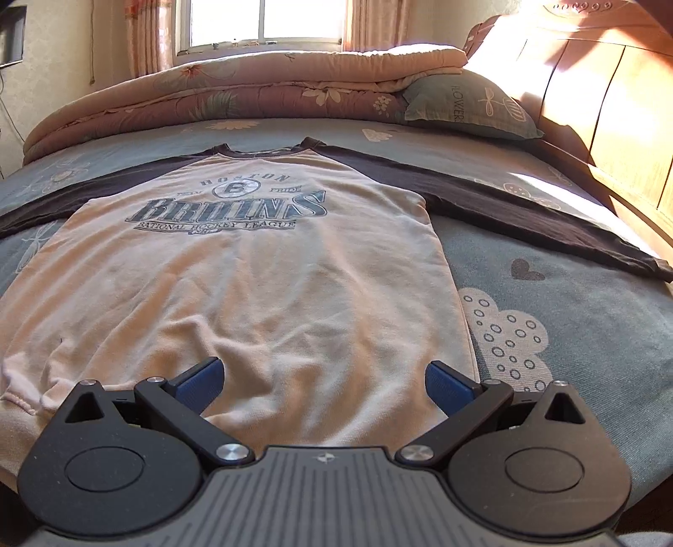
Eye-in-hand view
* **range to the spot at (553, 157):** 65.8 centimetres
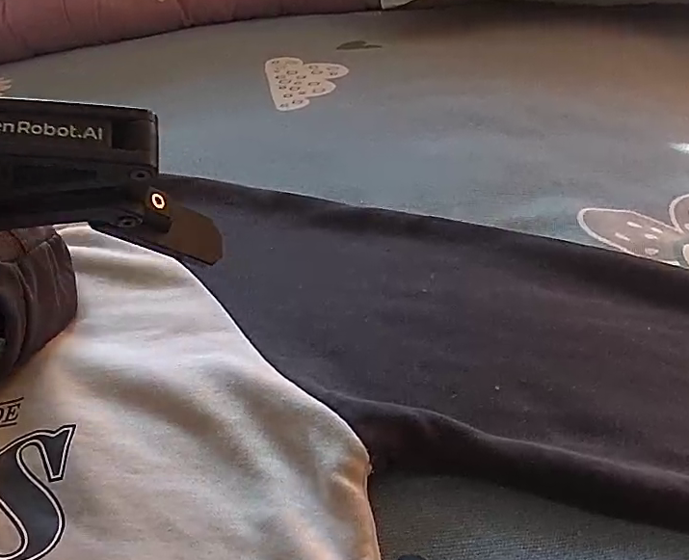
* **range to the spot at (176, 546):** 21.5 centimetres
